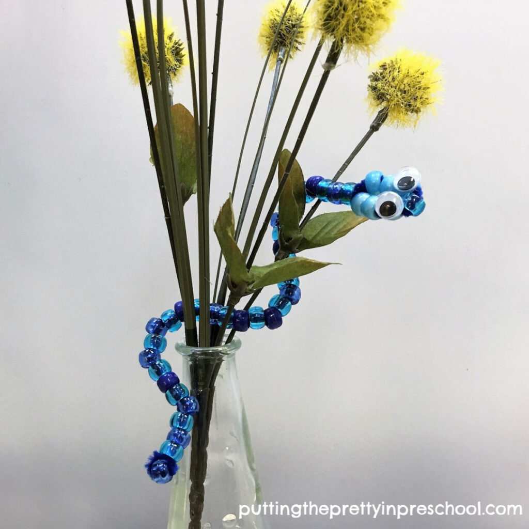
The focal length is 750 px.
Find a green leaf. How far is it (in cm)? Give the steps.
Position in the image: (183, 149)
Opposite edges: (177, 103), (188, 199)
Size in the image = √((188 − 177)² + (199 − 103)²) = 97 px
True size ≈ 4.0 cm
Depth = focal length × true size / size in the image = 750 × 4.0 / 97 = 30.9 cm
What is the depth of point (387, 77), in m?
0.303
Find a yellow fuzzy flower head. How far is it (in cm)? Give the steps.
Position in the image: (404, 87)
Opposite edges: (375, 111), (433, 58)
Size in the image = √((433 − 375)² + (111 − 58)²) = 79 px
True size ≈ 3.1 cm
Depth = focal length × true size / size in the image = 750 × 3.1 / 79 = 29.4 cm
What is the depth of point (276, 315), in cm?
31.8
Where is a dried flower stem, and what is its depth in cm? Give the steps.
Position in the image: (351, 158)
Opposite edges: (299, 228), (387, 109)
Size in the image = √((387 − 299)² + (228 − 109)²) = 148 px
True size ≈ 6.1 cm
Depth = focal length × true size / size in the image = 750 × 6.1 / 148 = 30.9 cm
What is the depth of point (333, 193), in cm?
29.3
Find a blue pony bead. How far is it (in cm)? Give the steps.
Position in the image: (160, 467)
Opposite edges: (149, 458), (172, 476)
Size in the image = √((172 − 149)² + (476 − 458)²) = 29 px
True size ≈ 1.1 cm
Depth = focal length × true size / size in the image = 750 × 1.1 / 29 = 28.4 cm
